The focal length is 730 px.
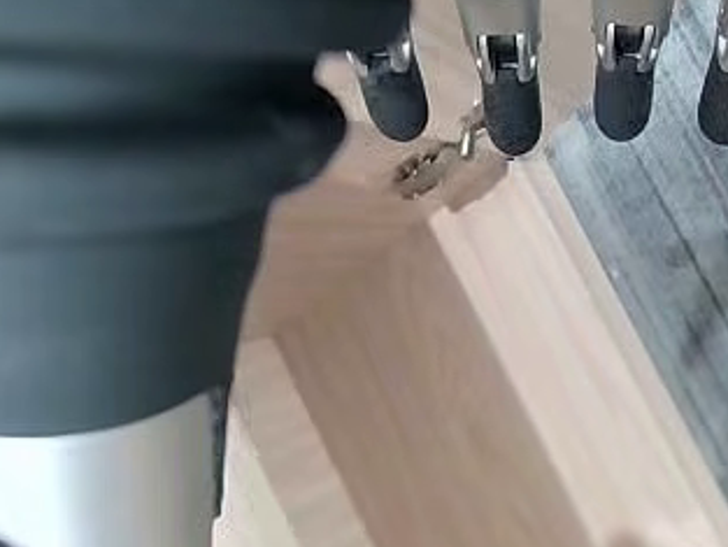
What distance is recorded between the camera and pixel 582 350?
620 mm

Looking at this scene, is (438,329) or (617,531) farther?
(438,329)

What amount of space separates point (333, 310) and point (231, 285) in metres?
0.71

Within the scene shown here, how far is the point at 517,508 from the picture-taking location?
2.192 feet

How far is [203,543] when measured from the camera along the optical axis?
0.07 metres

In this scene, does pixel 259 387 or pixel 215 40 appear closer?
pixel 215 40

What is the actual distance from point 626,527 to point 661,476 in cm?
5.8

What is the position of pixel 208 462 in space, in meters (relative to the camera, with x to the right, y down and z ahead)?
(-0.014, 0.017, 0.069)

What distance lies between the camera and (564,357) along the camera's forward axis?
630 mm

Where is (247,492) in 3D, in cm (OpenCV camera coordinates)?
(-4.9, 9.5, 32.6)

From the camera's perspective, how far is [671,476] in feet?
1.91

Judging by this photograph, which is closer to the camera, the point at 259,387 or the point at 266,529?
the point at 266,529

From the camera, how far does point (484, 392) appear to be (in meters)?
0.68

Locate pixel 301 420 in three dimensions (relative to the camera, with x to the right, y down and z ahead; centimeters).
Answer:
(-6.3, 15.3, 77.6)

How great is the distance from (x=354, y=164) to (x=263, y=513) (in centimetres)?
25.4

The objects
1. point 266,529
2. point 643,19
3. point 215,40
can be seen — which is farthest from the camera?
point 266,529

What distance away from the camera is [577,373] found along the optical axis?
624 millimetres

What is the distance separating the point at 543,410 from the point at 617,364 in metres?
0.08

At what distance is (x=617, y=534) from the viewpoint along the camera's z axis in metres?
0.61

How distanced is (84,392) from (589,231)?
66.2 cm

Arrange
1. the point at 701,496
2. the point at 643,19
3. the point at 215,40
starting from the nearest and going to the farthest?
the point at 215,40 → the point at 643,19 → the point at 701,496

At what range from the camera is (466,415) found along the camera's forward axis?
2.269 feet

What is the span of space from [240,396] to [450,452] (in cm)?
21.3
